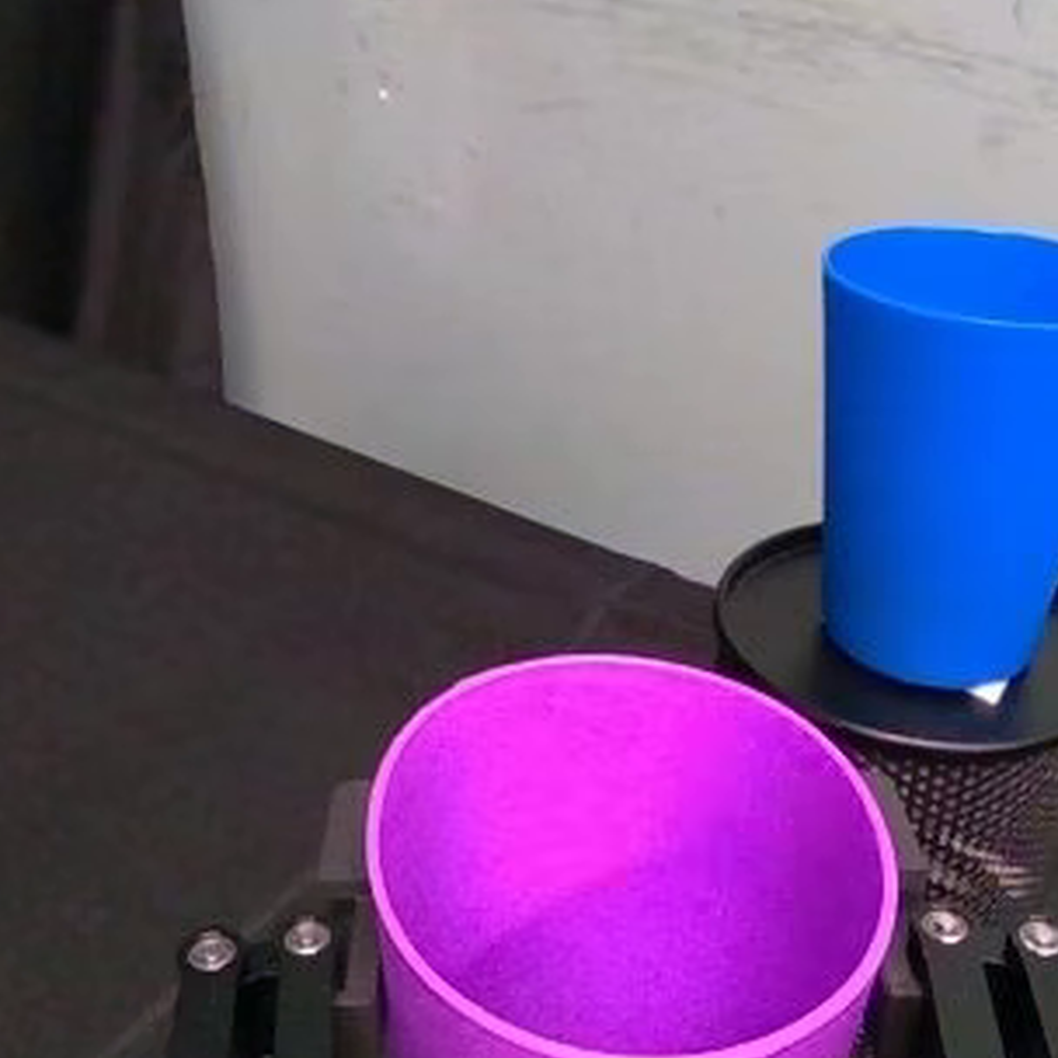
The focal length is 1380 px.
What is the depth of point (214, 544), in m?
0.51
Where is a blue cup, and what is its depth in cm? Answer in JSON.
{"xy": [983, 349], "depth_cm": 24.1}
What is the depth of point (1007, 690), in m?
0.28
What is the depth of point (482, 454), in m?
0.94
